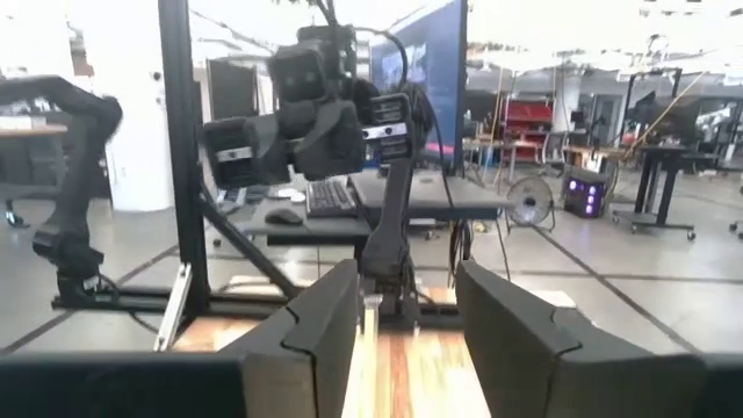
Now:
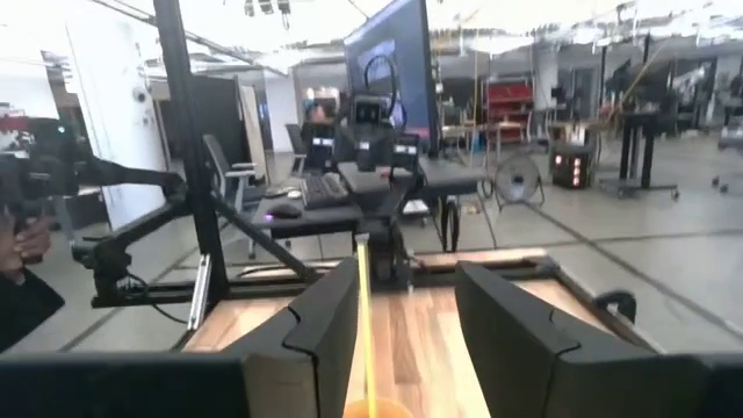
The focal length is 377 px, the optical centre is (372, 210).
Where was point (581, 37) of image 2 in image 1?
[606, 64]
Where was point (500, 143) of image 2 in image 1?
[514, 161]
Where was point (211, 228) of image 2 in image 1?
[196, 233]
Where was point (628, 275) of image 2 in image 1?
[637, 317]
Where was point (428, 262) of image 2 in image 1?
[438, 299]
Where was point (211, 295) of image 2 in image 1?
[188, 309]
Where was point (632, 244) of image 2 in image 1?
[643, 283]
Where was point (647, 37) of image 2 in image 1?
[677, 71]
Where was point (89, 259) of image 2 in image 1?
[53, 254]
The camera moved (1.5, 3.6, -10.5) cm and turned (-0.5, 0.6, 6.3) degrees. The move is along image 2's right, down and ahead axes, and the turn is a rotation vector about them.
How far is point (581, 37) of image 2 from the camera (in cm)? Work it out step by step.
Match in image 1: (606, 64)
Lens distortion: small
Corrected for the turn = (606, 64) rotated by (0.5, -0.6, -6.3) degrees = (584, 37)
Disparity in x = 584 - 581 = 3 px, too small to triangulate
Estimated depth ~ 500.1 cm
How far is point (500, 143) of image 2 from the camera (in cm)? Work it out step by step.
Match in image 1: (514, 161)
Lens distortion: small
Corrected for the turn = (514, 161) rotated by (0.5, -0.6, -6.3) degrees = (503, 143)
Disparity in x = 503 - 500 = 3 px, too small to triangulate
Estimated depth ~ 526.6 cm
